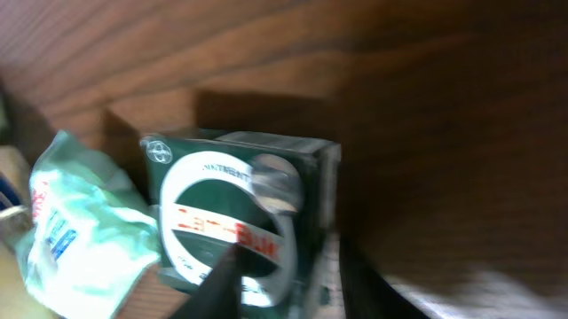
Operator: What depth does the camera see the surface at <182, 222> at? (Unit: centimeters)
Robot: 9.9 centimeters, roughly.
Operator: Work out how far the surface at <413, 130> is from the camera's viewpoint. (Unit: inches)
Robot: The camera is 3.2 inches from the surface at <413, 130>.
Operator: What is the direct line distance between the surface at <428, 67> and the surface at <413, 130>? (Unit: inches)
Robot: Roughly 0.7 inches.
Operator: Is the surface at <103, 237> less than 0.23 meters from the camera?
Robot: yep
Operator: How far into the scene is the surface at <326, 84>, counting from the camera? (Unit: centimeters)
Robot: It's about 9.0 centimeters away.
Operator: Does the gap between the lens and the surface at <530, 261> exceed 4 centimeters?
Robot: yep
